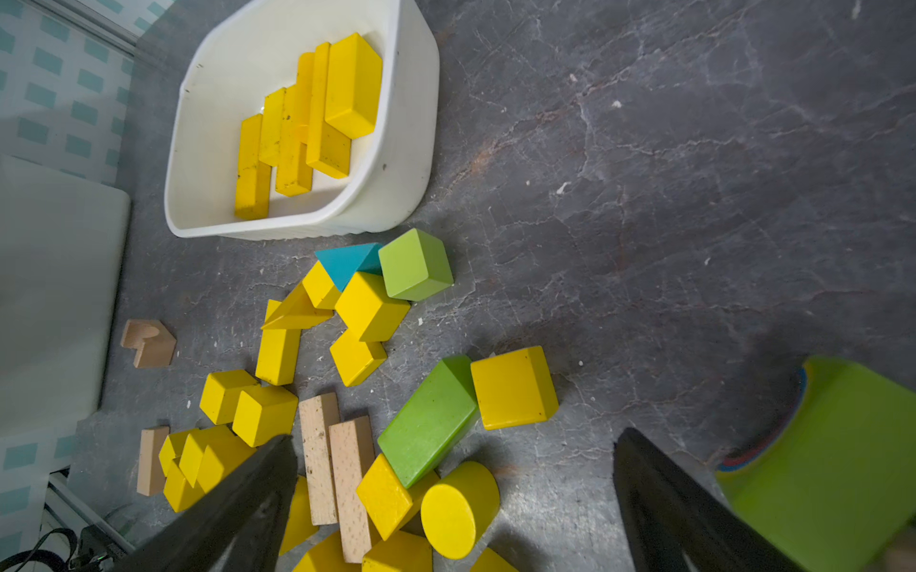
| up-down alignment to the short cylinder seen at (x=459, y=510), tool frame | Down 0.07 m. |
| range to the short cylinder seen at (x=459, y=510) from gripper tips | 0.08 m. |
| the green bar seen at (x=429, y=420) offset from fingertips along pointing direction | 0.05 m. |
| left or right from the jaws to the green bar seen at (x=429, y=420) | Left. |
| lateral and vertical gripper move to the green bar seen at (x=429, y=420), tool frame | Left 0.01 m and down 0.05 m. |
